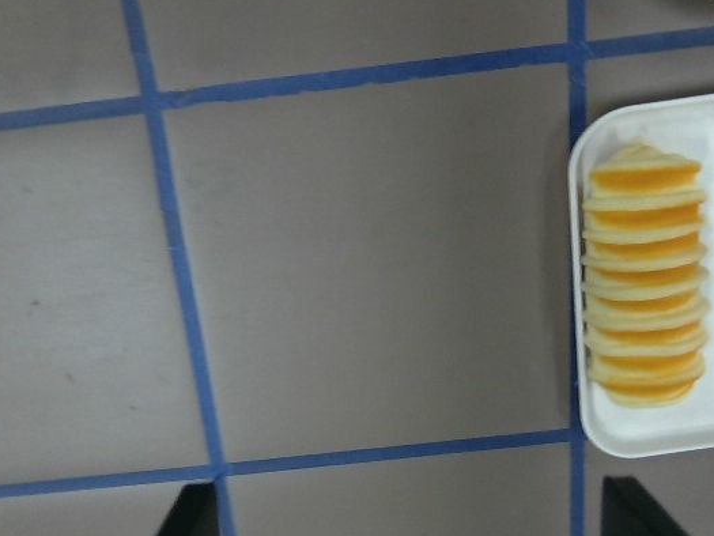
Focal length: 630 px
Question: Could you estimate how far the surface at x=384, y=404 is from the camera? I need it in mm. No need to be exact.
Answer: ~408 mm

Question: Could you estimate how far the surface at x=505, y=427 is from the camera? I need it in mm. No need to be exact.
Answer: ~413 mm

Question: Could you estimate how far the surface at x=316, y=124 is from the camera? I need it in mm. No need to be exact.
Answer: ~357 mm

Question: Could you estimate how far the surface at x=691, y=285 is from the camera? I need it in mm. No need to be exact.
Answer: ~339 mm

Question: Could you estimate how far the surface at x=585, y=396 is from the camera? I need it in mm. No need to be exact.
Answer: ~396 mm

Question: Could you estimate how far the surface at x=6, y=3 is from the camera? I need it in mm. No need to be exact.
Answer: ~340 mm

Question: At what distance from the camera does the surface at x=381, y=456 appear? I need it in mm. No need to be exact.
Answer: ~419 mm

